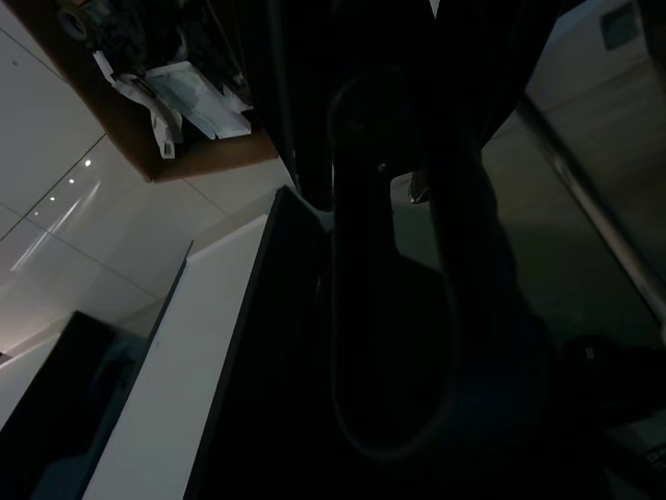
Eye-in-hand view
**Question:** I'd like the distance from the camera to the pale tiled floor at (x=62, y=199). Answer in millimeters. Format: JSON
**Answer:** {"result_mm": 1025}

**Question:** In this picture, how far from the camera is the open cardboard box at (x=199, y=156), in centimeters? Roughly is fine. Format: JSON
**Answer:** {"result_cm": 80}

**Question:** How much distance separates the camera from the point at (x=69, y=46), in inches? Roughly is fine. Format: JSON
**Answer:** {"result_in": 25}

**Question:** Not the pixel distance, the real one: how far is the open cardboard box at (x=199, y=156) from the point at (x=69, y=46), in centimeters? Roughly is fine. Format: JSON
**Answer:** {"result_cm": 26}

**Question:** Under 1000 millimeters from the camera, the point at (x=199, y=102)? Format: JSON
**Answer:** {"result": true}

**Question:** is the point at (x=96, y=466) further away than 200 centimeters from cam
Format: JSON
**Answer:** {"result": false}

